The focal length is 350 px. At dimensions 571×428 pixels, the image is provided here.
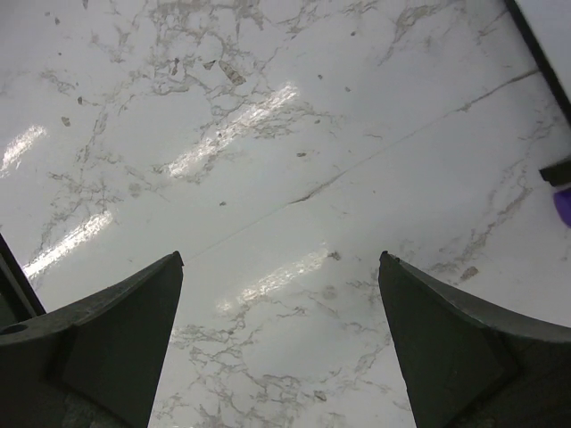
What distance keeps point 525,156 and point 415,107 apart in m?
0.08

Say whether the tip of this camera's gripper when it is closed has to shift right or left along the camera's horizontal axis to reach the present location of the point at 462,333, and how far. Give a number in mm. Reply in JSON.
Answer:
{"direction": "right", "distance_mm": 43}

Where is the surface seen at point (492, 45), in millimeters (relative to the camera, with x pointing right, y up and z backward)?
(141, 114, -233)

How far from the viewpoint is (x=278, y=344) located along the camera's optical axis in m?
0.30

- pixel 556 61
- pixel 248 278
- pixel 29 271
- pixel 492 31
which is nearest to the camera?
pixel 556 61

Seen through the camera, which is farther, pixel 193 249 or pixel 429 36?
pixel 193 249

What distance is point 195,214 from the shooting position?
304 millimetres

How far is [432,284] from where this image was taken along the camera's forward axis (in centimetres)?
10.7

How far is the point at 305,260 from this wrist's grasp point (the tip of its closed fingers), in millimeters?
141

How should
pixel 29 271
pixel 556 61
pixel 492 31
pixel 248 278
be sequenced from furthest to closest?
pixel 29 271 > pixel 248 278 > pixel 492 31 > pixel 556 61

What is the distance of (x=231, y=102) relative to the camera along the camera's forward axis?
28.1cm

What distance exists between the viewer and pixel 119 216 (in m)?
0.32

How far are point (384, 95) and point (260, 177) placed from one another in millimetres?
114

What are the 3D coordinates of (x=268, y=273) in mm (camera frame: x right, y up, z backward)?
(-13, -50, -297)

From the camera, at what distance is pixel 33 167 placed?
0.34m

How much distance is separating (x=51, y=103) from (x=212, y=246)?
7.99 inches

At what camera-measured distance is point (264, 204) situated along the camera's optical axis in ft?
0.94

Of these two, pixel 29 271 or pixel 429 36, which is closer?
pixel 429 36

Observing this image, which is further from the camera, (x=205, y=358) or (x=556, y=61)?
(x=205, y=358)

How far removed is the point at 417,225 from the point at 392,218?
0.77 inches

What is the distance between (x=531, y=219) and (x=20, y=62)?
451mm

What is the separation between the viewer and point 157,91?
0.966 ft

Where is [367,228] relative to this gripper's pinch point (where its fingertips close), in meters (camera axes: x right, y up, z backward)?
(0.067, 0.010, -0.123)

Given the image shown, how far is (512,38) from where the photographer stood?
230 mm

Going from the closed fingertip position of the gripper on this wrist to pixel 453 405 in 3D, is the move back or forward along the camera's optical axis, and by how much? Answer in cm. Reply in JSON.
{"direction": "back", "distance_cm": 6.4}

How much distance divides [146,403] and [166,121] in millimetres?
239

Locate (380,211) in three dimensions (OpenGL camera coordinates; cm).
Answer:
(7.4, 0.2, -26.7)
